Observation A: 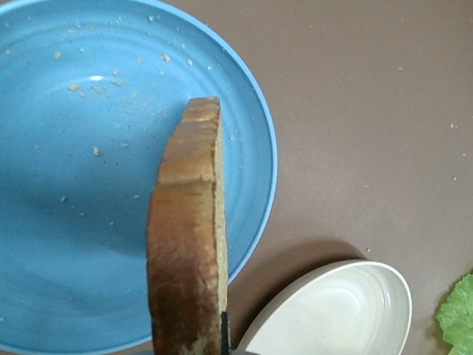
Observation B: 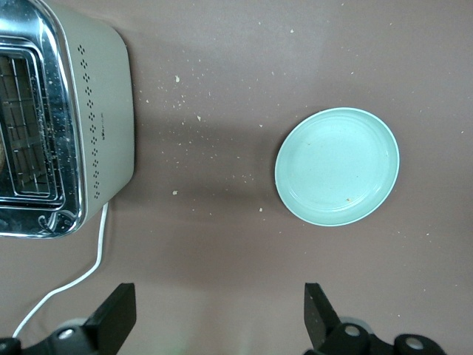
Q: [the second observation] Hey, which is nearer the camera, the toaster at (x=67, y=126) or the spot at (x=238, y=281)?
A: the toaster at (x=67, y=126)
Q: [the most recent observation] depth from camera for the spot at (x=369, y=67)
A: 0.427 metres
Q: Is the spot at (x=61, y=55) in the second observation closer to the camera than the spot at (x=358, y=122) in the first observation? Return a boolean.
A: true
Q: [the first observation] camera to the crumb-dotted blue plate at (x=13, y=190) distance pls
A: 0.207 metres
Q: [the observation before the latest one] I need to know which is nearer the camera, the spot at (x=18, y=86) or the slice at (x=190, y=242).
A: the slice at (x=190, y=242)
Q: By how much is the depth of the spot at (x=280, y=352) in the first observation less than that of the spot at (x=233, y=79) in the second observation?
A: 0.079 metres
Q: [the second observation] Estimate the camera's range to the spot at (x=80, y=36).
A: 0.286 metres
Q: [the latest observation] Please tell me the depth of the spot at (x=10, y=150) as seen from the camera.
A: 0.290 metres
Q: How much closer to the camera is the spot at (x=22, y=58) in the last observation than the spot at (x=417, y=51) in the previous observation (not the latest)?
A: 0.063 metres
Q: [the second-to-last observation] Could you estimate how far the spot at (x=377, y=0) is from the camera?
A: 0.285 metres
